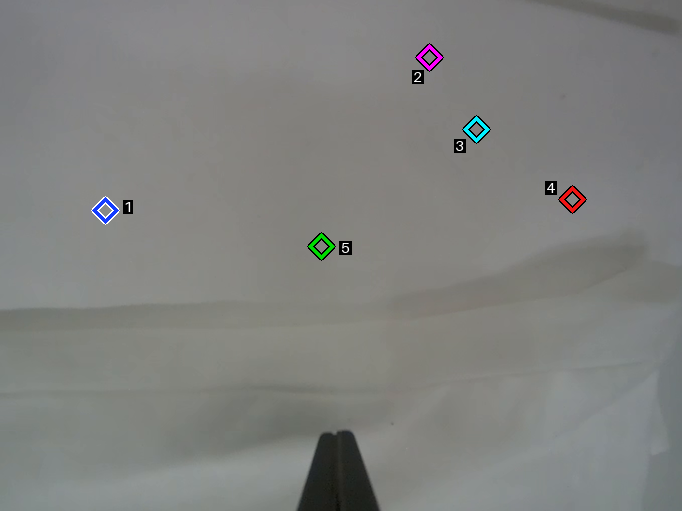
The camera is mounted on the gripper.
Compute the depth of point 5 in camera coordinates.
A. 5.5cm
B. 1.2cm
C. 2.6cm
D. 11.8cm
D
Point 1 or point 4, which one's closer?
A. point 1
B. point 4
A
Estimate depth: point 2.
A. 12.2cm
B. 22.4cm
A
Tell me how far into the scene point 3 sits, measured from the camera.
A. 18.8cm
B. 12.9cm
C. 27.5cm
B
